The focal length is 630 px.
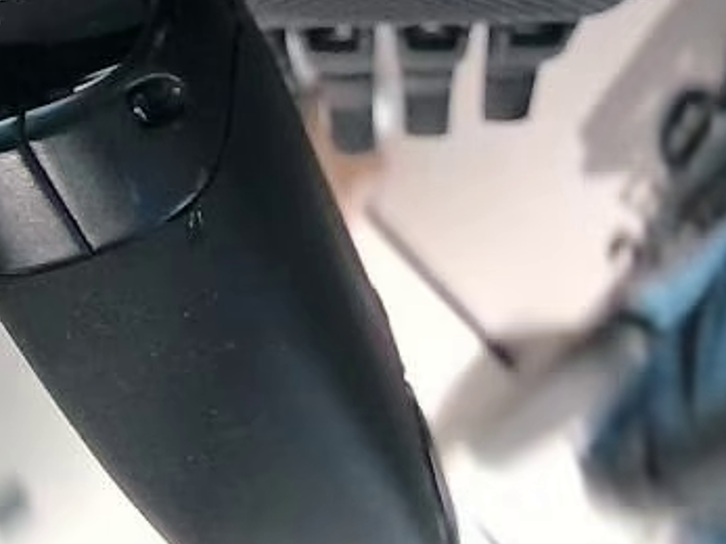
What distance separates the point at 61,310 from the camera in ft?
0.226

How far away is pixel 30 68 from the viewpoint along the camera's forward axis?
5.8cm

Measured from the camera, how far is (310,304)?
75 mm

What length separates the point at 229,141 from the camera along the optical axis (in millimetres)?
67

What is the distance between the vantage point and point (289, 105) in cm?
7.5

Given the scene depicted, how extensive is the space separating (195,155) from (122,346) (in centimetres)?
2.4

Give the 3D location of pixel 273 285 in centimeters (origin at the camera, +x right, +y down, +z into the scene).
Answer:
(-1.0, 0.1, 7.3)

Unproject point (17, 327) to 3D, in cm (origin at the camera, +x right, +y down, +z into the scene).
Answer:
(-3.9, 0.6, 7.0)

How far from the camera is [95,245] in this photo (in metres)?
0.065

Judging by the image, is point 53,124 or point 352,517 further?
point 352,517

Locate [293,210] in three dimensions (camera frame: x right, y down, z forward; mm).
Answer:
(-8, -7, 74)

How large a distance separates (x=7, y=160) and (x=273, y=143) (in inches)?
1.07

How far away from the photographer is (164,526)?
89 millimetres

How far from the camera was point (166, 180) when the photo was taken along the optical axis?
6.4 centimetres

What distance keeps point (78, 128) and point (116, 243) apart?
0.042ft

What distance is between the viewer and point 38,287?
6.7cm

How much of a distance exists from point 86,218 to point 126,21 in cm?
2.0

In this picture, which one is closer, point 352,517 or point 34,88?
point 34,88

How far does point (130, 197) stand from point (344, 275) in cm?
2.8
